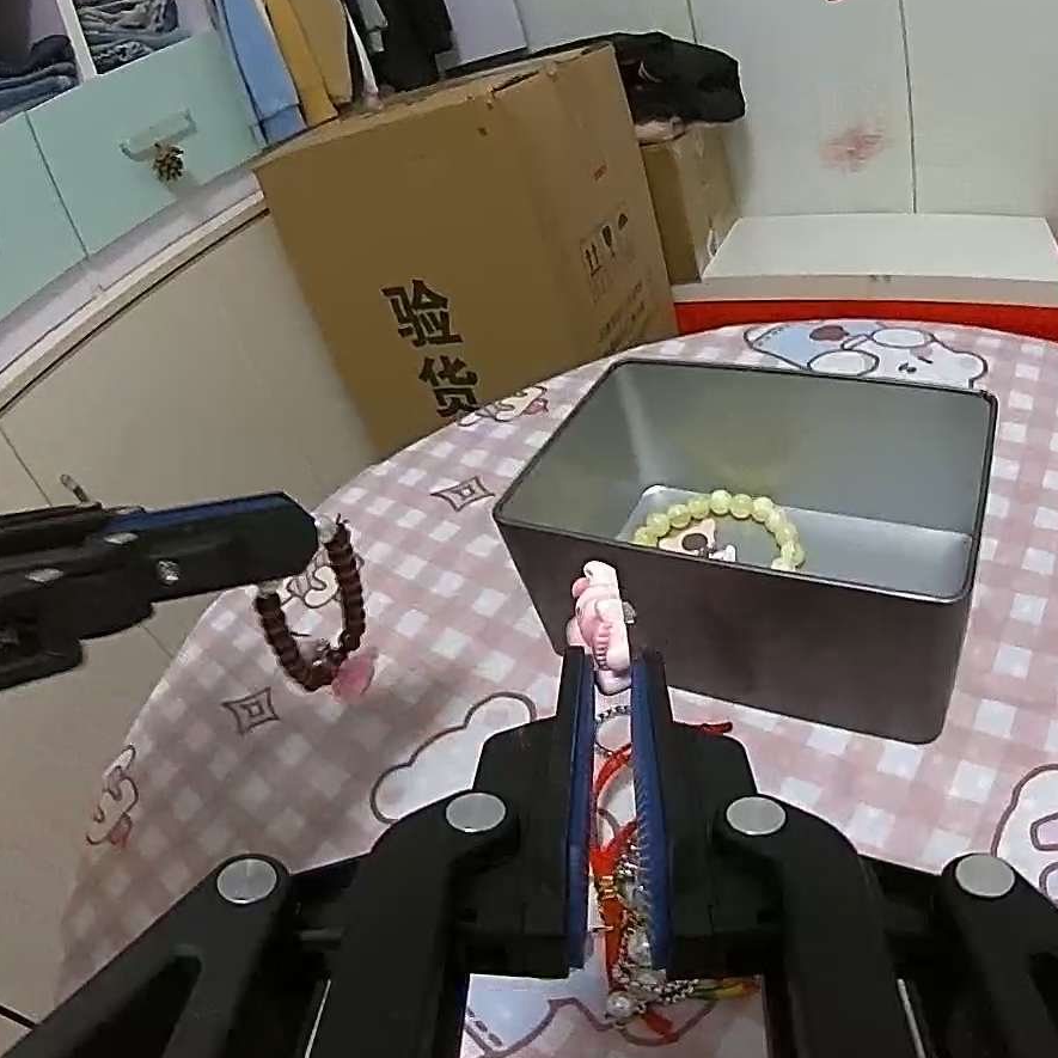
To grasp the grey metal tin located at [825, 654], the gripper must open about 12 cm.
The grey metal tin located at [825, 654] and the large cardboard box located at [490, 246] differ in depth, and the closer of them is the grey metal tin.
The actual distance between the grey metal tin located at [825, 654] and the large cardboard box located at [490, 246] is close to 76 cm.
